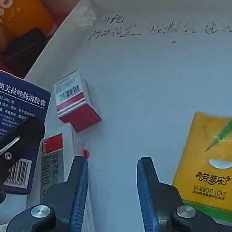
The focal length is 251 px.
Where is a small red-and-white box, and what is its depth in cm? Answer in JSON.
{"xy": [75, 102], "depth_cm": 23.5}
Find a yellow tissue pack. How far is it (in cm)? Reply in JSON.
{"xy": [220, 165], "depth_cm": 15.0}
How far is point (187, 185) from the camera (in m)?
0.155
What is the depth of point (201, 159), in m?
0.159
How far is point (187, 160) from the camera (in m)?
0.166
